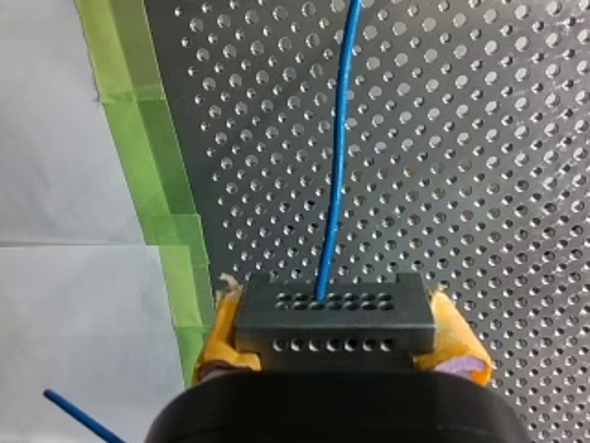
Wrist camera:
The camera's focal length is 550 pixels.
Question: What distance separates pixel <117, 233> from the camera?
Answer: Around 47.6 cm

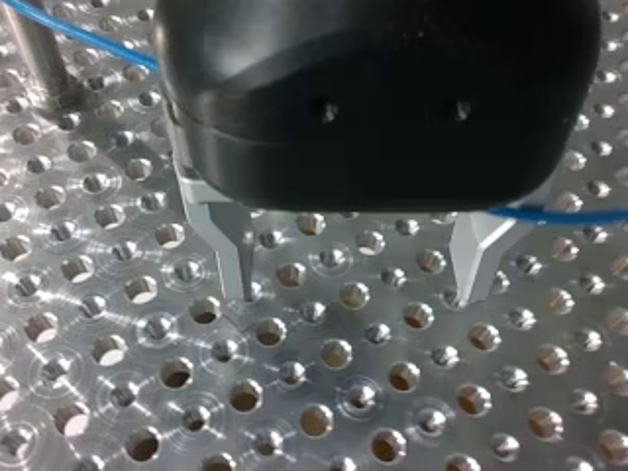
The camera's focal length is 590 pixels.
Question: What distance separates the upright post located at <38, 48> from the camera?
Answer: Around 19.1 cm

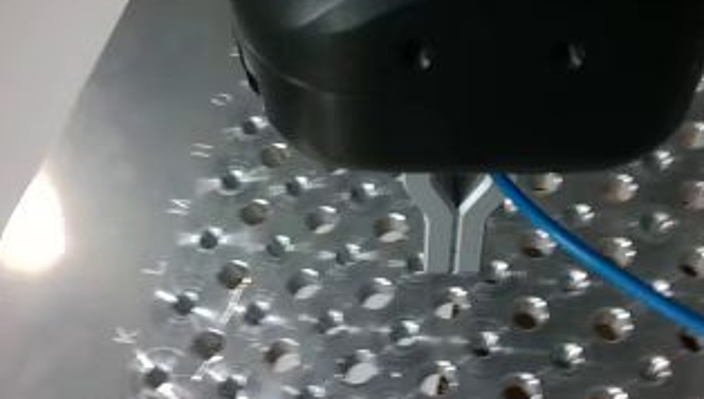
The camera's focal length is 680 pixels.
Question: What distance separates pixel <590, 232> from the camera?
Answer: Around 17.9 cm

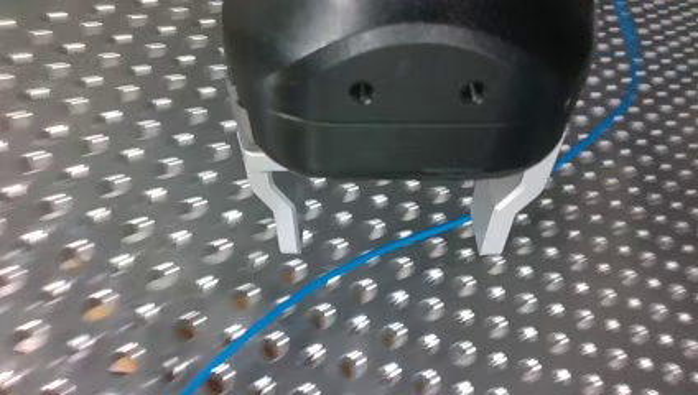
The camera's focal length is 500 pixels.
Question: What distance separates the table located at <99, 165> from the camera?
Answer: Around 18.4 cm

